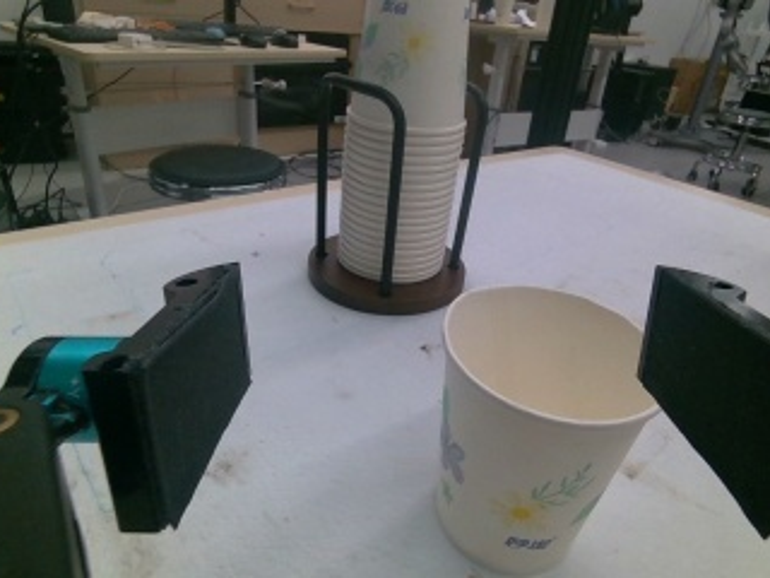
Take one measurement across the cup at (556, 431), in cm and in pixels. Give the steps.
Actual size ≈ 5.6 cm
Opposite edges: (444, 427), (636, 435)
Apparent size = √((636 − 444)² + (435 − 427)²) = 192 px
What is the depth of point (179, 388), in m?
0.077
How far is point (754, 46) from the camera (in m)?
4.257
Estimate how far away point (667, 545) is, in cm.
19.4
